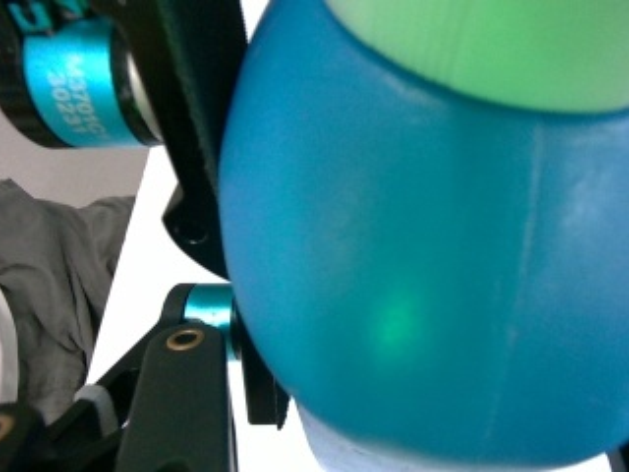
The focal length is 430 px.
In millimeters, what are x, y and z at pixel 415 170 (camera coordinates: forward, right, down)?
(47, 11, -7)

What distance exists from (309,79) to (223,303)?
57 mm

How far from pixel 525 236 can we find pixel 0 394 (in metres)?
0.391

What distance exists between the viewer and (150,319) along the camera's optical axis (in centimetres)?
31.7

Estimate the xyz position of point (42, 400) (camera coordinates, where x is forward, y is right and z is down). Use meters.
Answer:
(0.349, -0.209, 0.127)

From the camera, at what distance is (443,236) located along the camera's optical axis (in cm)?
4.8

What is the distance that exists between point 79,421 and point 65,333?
34.6 cm

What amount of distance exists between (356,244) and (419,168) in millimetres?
12

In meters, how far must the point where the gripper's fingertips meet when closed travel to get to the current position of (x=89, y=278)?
0.348

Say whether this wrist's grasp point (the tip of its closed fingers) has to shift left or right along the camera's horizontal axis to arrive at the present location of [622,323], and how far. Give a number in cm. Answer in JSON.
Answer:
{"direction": "right", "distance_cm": 1.9}

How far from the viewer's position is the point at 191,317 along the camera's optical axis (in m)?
0.091

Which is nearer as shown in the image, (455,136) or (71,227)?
(455,136)

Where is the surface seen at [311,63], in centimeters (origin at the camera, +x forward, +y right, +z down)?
(4.9, 0.0, -2.0)

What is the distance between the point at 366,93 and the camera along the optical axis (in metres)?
0.047

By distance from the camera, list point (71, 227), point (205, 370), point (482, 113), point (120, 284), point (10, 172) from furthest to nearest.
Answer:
point (10, 172), point (71, 227), point (120, 284), point (205, 370), point (482, 113)

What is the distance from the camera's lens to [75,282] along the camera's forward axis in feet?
1.253

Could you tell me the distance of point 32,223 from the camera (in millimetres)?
395

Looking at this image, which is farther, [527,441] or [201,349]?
[201,349]

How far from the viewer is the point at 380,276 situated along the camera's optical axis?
0.051 m

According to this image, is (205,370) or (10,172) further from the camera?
(10,172)

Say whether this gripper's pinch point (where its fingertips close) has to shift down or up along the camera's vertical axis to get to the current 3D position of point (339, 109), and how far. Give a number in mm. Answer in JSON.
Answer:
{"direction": "up", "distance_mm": 21}

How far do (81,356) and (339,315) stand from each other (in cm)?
38.8

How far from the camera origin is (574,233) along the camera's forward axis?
0.148 feet

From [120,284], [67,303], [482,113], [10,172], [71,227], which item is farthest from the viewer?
[10,172]

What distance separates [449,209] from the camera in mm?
47

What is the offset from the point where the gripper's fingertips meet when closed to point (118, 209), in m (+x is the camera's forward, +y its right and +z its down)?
(0.324, -0.209, -0.032)
